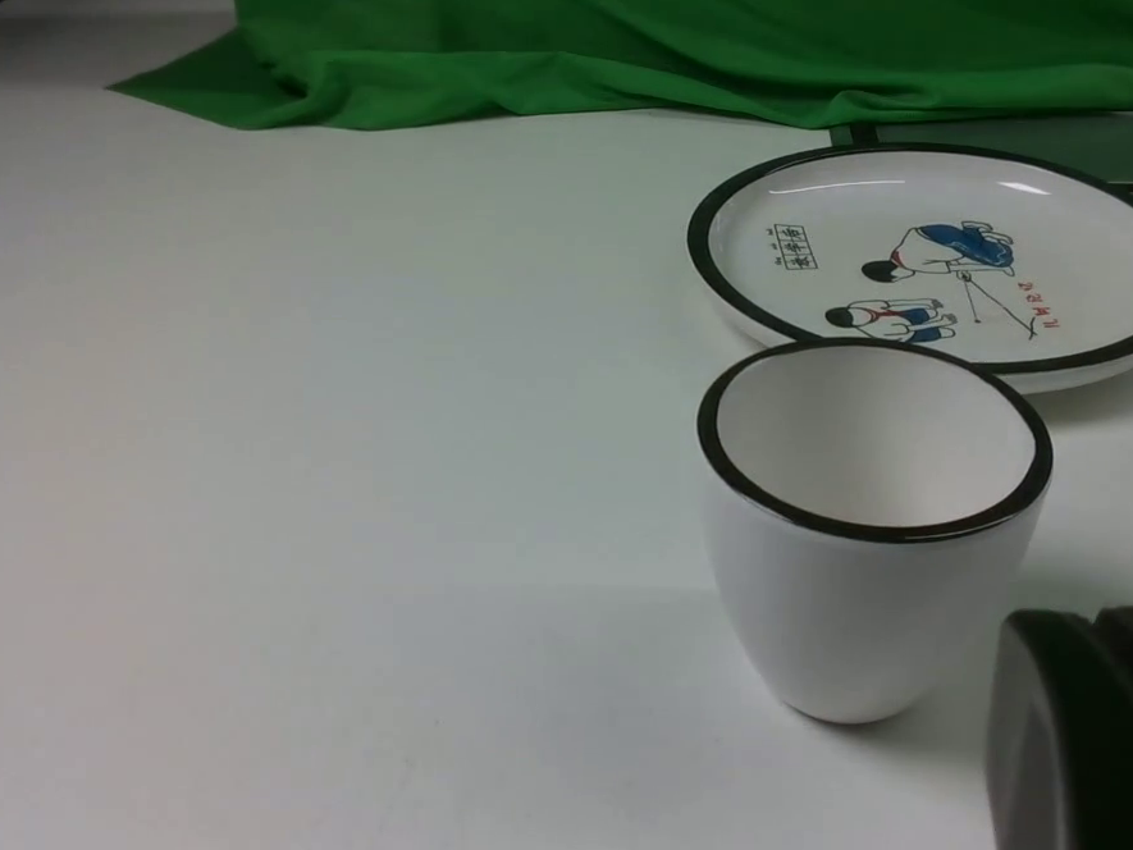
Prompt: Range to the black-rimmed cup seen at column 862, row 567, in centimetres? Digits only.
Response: 23.0

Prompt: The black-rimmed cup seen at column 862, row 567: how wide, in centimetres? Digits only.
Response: 7.1

